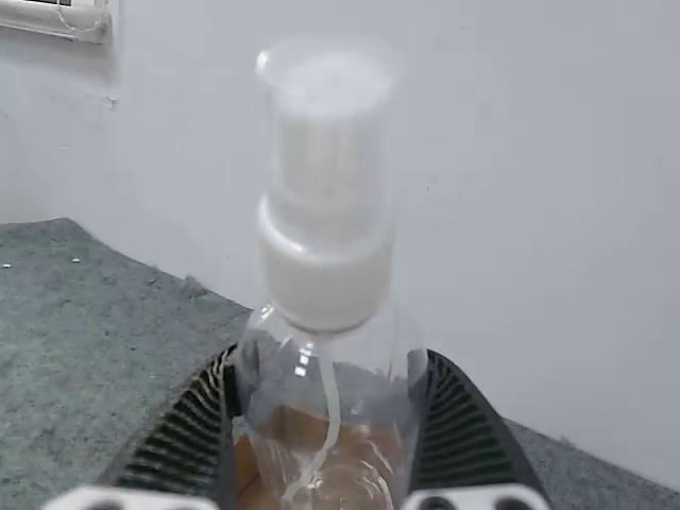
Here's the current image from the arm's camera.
Operator: Quick one: depth of pixel (602, 459) in centimeters?
Robot: 40.3 centimeters
Operator: Quick one: depth of pixel (180, 129) in centimeters?
Robot: 50.1 centimeters
Operator: Tell me the distance from the viewpoint to pixel (180, 77). In centimeters, please.
Robot: 47.7 centimeters
Operator: Pixel (81, 191) closer than pixel (205, 159)?
Robot: No
Operator: I'd like to know the distance between pixel (602, 459) and pixel (205, 159). In centimeters, please.
Robot: 46.3 centimeters
Operator: Seen from the camera, which is farther off, pixel (157, 35) or pixel (48, 401)?
Robot: Pixel (157, 35)
